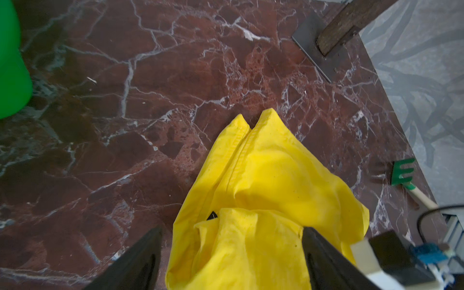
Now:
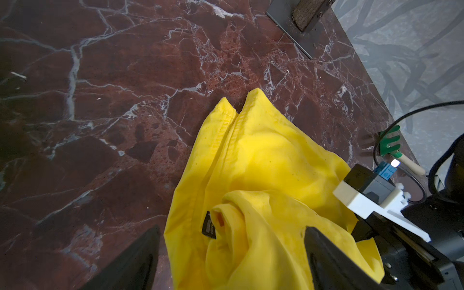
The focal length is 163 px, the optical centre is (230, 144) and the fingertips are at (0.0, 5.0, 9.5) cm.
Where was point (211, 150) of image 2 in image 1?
[223, 160]
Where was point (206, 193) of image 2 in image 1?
[215, 195]
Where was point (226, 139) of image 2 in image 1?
[238, 151]
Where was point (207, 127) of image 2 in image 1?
[222, 139]
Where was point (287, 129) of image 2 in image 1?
[295, 148]
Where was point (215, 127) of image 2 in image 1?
[229, 140]
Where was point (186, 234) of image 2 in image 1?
[190, 227]
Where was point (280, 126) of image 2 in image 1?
[289, 144]
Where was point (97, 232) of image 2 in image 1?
[131, 207]
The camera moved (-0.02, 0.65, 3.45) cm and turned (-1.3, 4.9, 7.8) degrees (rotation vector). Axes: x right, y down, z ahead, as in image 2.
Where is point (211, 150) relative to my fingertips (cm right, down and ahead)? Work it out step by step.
Same point in image 1: (223, 160)
Lens distortion: small
Corrected for the turn = (223, 160) rotated by (1.3, -4.9, -7.8) degrees = (211, 158)
Disparity in y = 158 − 150 = 8 px, too small to triangulate
Depth by eye ≈ 20.8 cm
Right of the camera = (x − centre x) × depth / focal length = (211 − 230) × 20.8 / 163 = -2.4 cm
Down from the camera = (y − centre y) × depth / focal length = (150 − 144) × 20.8 / 163 = 0.8 cm
From the fingertips = (right, down, depth) − fingertips = (-2.4, 0.8, 20.8) − (0.0, 5.0, 9.5) = (-2.4, -4.2, 11.3) cm
Would the fingertips close on that exact spot? no
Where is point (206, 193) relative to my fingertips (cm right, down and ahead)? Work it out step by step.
Same point in image 1: (215, 195)
Lens distortion: small
Corrected for the turn = (215, 195) rotated by (1.3, -4.9, -7.8) degrees = (208, 194)
Disparity in x = 208 − 206 = 2 px, too small to triangulate
Depth by eye ≈ 18.9 cm
Right of the camera ≈ -2.8 cm
Down from the camera ≈ 5.4 cm
From the fingertips = (right, down, depth) − fingertips = (-2.8, 5.4, 18.9) − (0.0, 5.0, 9.5) = (-2.8, 0.4, 9.4) cm
Would the fingertips close on that exact spot? no
